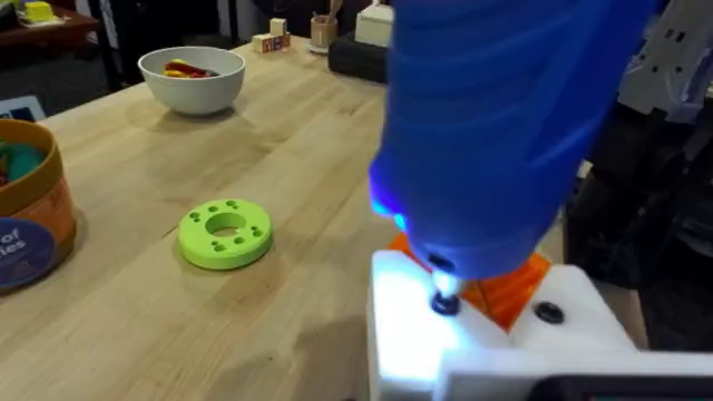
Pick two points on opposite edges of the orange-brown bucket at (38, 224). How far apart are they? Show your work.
Actual span ≈ 13.8 cm
Edges: (37, 125), (37, 279)
Span in the image = 279 - 125 = 154 px
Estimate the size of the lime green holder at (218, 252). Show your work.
Actual span ≈ 8.5 cm
Edges: (178, 235), (271, 235)
Span in the image = 271 - 178 = 93 px
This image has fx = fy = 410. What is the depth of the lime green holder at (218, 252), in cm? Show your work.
Distance = focal length × actual span / span in the image = 410 × 8.5 / 93 = 37.5 cm
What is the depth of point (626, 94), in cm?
35.7
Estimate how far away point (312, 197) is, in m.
0.480
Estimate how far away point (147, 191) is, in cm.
46.1
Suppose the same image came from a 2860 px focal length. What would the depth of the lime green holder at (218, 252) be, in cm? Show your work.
Distance = focal length × actual span / span in the image = 2860 × 8.5 / 93 = 261.4 cm
